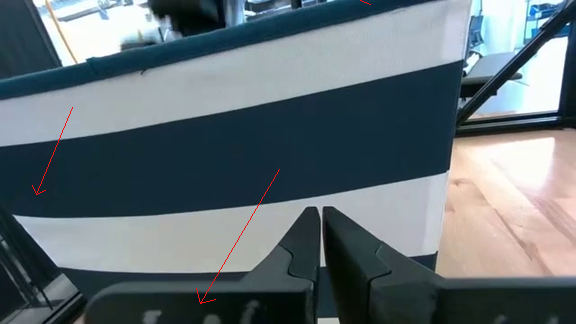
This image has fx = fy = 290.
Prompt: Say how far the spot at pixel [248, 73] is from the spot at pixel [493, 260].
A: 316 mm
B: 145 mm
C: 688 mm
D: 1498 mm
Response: A: 316 mm

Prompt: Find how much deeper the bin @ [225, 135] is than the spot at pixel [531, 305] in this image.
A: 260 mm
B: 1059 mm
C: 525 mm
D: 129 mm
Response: D: 129 mm

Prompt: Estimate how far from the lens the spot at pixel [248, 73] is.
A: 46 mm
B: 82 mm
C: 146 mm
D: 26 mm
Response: C: 146 mm

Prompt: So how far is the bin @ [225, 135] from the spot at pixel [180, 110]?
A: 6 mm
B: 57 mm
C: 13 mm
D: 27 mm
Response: D: 27 mm

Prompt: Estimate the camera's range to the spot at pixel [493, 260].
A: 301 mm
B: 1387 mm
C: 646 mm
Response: A: 301 mm

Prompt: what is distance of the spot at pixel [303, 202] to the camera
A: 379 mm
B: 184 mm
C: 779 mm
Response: B: 184 mm

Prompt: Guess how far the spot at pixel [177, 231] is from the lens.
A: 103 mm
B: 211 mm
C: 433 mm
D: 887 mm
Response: B: 211 mm

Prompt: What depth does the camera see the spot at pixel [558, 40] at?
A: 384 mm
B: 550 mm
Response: B: 550 mm

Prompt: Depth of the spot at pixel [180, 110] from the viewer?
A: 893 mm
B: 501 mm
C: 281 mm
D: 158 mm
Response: D: 158 mm

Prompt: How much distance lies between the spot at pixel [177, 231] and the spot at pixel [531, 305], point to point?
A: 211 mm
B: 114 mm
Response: A: 211 mm

